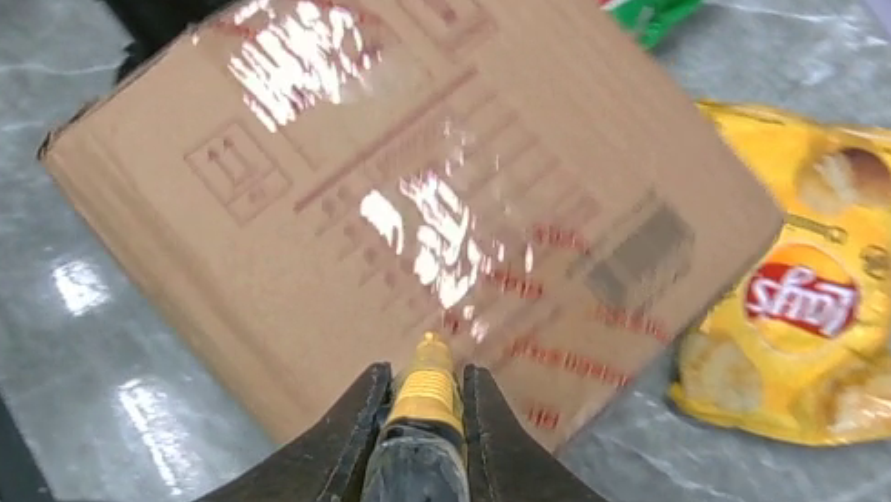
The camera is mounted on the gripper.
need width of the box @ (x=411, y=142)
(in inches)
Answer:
The true width of the box @ (x=411, y=142) is 6.7 inches.
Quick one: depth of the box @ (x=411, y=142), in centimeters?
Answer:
In camera coordinates, the box @ (x=411, y=142) has a depth of 22.0 centimeters.
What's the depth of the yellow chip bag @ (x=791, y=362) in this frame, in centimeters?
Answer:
Seen from the camera, the yellow chip bag @ (x=791, y=362) lies at a depth of 49.2 centimeters.
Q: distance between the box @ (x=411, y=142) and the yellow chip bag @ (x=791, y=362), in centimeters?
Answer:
Between the box @ (x=411, y=142) and the yellow chip bag @ (x=791, y=362), the distance is 38.0 centimeters.
